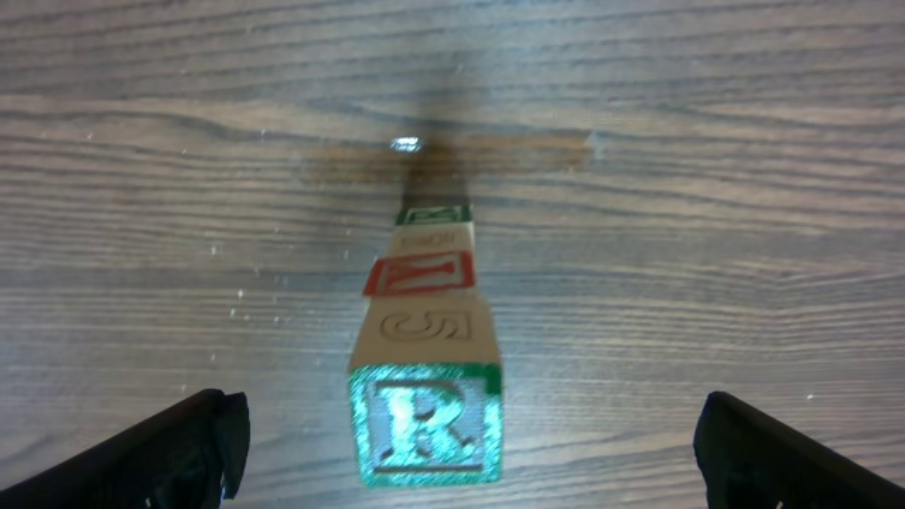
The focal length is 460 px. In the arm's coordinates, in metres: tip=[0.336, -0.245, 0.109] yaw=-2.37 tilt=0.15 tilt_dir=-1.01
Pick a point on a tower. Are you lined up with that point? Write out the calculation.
Tower: at (423, 340)
Spot straight below the gripper: (450, 418)
Error right in the image ~ -0.005 m
Error up in the image ~ 0.015 m
Image right, in the arm's axes = (cos(yaw), sin(yaw)) = (cos(-2.37), sin(-2.37)) = (-0.717, -0.697)
Image up, in the arm's axes = (-sin(yaw), cos(yaw)) = (0.697, -0.717)
Move = error right * image right + error up * image up = -0.005 * (-0.717, -0.697) + 0.015 * (0.697, -0.717) = (0.014, -0.007) m
New position = tip + move = (0.336, -0.245) + (0.014, -0.007) = (0.350, -0.252) m
Length of the move = sqrt(0.014**2 + (-0.007)**2) = 0.016 m
Lined up (within 0.02 m)? 0.016 < 0.02, so yes
